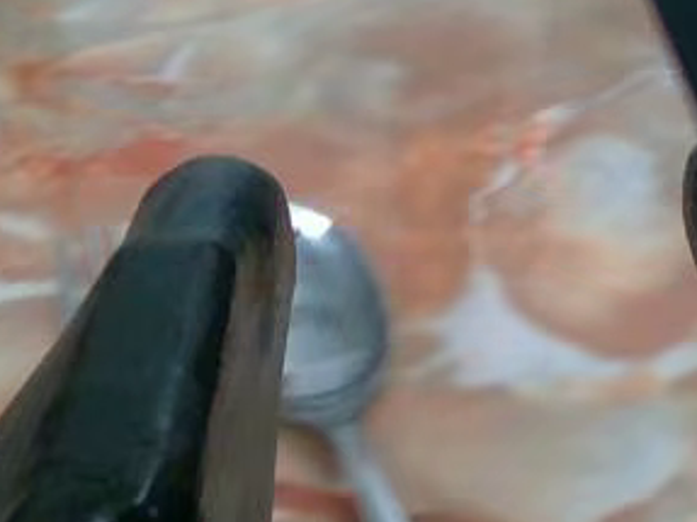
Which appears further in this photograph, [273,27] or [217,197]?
[273,27]

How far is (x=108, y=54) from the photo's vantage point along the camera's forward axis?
362 mm

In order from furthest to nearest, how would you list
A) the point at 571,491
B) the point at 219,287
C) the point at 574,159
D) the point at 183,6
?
the point at 183,6
the point at 574,159
the point at 571,491
the point at 219,287

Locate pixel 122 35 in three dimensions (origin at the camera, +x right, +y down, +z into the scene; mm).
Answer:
(-89, -89, 377)

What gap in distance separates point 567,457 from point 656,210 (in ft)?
0.314

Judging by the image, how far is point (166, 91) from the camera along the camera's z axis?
0.336m

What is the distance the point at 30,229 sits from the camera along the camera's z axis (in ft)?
0.883

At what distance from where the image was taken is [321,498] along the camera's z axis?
7.39 inches

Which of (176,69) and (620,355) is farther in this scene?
(176,69)

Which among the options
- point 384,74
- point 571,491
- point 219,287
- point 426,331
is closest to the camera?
point 219,287

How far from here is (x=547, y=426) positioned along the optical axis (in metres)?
0.200

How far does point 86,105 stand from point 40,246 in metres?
0.082

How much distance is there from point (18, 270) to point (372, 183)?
9.9 cm

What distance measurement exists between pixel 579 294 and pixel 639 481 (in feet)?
0.191

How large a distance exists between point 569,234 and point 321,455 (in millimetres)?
97

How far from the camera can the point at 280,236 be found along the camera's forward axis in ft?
0.307

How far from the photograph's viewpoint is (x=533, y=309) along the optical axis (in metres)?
0.231

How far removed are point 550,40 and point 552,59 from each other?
0.056ft

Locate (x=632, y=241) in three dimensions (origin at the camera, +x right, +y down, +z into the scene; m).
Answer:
(0.074, -0.005, 0.250)

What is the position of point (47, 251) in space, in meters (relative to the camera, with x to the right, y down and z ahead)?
(-0.080, -0.003, 0.260)

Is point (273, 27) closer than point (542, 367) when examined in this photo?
No

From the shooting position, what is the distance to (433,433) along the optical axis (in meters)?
0.200

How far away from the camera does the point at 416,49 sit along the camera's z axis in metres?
0.354
